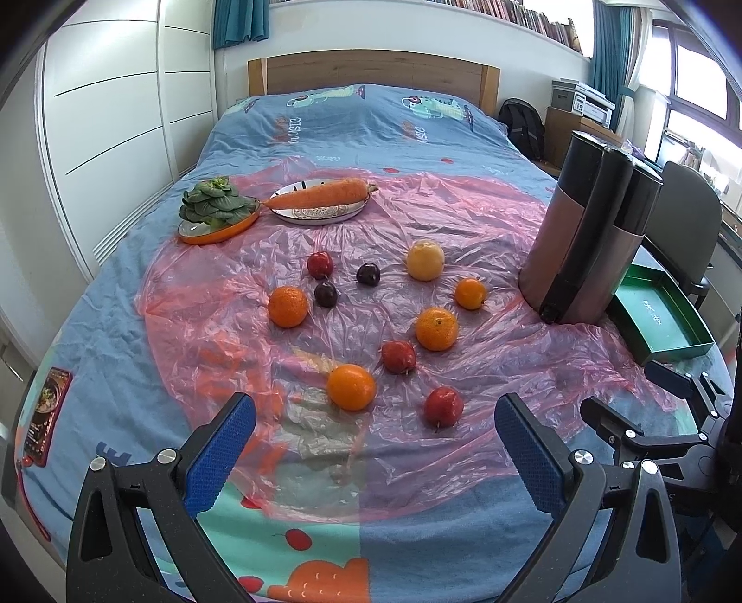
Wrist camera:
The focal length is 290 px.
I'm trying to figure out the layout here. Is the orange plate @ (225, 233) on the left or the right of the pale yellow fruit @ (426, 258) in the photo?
left
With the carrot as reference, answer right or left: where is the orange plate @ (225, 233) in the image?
left
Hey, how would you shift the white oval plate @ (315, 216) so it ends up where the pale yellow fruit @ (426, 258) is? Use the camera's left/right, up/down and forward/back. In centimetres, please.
right by 16.4 centimeters, down by 9.9 centimeters, back by 12.4 centimeters
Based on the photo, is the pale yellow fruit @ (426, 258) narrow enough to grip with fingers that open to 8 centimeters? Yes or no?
yes
